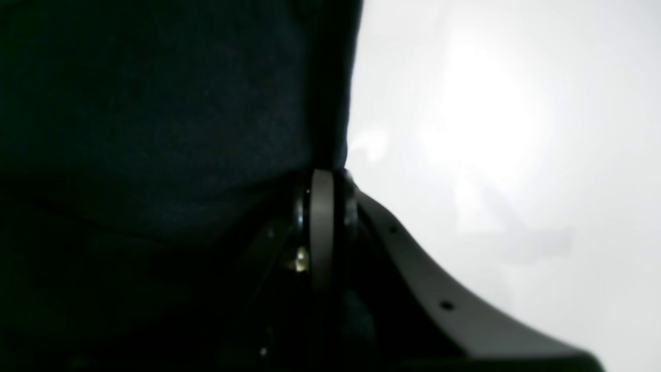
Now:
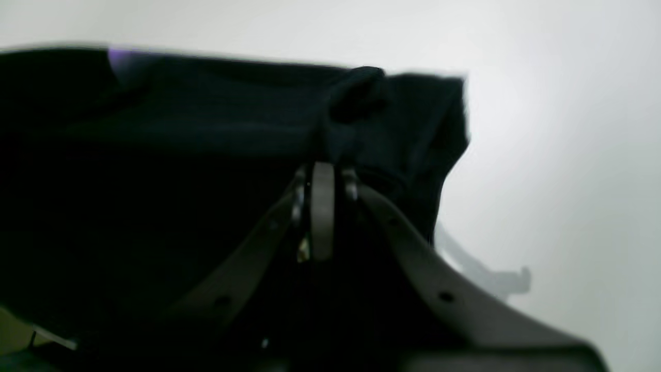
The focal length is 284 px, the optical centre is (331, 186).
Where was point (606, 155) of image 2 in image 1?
out of view
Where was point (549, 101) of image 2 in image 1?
out of view
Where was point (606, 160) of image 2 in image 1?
out of view
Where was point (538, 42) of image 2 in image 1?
out of view
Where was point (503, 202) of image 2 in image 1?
out of view
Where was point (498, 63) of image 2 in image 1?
out of view
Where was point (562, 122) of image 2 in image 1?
out of view
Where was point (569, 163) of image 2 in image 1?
out of view
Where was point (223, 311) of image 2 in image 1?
on the gripper
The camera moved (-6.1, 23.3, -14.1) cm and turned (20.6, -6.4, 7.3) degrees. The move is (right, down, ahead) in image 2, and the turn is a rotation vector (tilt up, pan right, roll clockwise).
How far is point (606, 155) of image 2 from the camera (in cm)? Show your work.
In image 1: out of view, so can't triangulate
Depth by eye ≈ 19.4 cm
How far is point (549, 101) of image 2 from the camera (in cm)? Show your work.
In image 1: out of view, so can't triangulate
Depth by eye ≈ 20.7 cm
